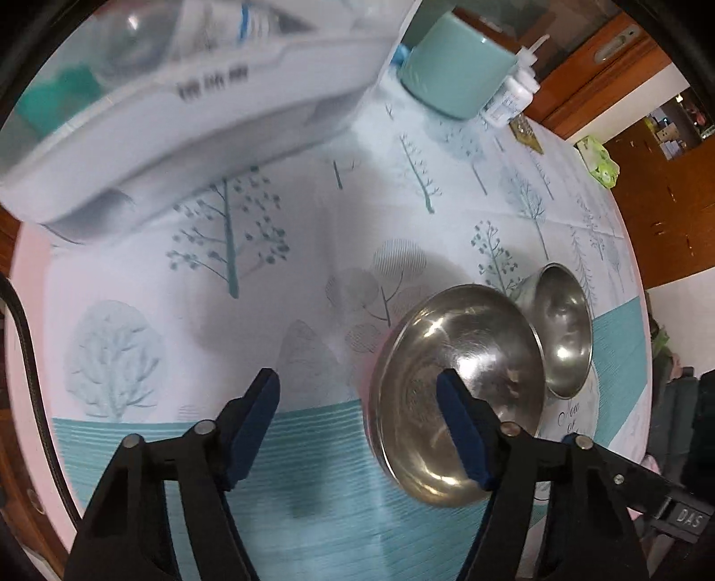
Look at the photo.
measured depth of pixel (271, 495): 13.6 centimetres
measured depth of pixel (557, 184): 31.9 centimetres
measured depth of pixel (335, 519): 14.3 centimetres
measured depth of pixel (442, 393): 10.6 centimetres
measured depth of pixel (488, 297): 13.6 centimetres
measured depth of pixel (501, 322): 14.3 centimetres
